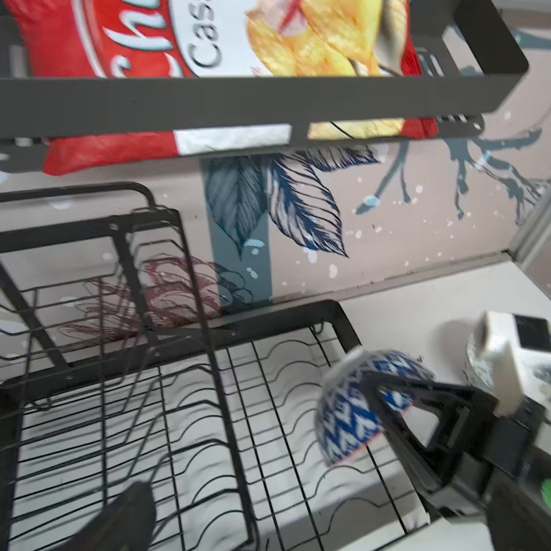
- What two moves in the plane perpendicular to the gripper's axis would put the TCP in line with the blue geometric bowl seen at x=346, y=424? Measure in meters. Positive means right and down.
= (0.022, 0.101)
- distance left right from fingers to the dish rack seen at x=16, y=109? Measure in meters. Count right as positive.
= -0.154
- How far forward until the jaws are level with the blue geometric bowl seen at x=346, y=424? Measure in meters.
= 0.125
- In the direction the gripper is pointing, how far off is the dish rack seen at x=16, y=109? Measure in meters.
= 0.141
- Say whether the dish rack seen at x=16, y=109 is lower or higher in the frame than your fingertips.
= higher
